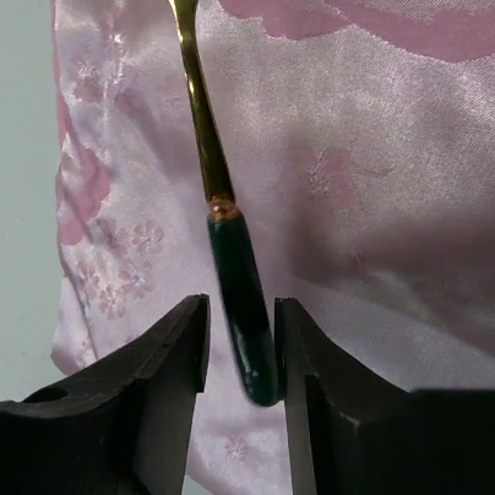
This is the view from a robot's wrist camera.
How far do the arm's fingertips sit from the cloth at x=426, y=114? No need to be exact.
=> 8 centimeters
